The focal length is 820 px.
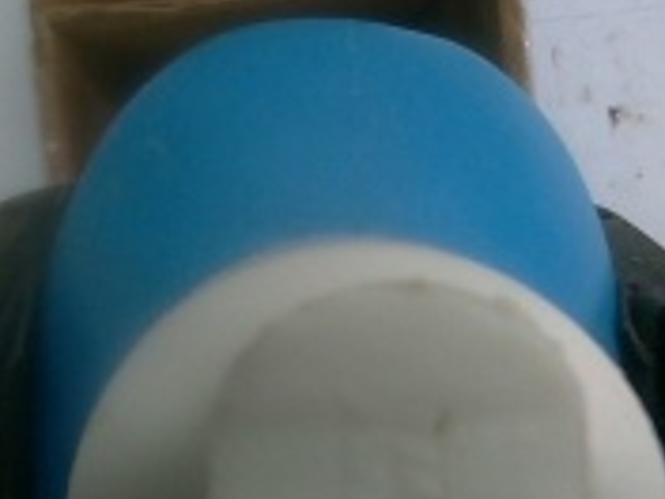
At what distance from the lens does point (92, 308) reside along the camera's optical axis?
2.93 inches

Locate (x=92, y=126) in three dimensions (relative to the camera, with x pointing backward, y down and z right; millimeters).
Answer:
(-187, -29, -57)

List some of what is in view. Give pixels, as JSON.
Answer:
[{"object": "bottle", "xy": [338, 206]}]

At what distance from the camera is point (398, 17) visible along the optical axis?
0.697ft

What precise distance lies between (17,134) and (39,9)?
183 mm

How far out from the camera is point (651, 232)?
0.340 meters

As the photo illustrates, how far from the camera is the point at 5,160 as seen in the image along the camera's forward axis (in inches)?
12.92

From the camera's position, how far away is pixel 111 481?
5.9 cm

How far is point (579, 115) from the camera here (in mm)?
335

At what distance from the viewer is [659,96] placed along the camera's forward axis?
1.102 feet

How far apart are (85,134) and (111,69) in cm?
2.9

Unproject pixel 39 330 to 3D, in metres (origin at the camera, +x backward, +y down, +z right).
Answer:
(-0.079, 0.008, -0.029)

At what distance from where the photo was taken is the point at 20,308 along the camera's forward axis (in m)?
0.077
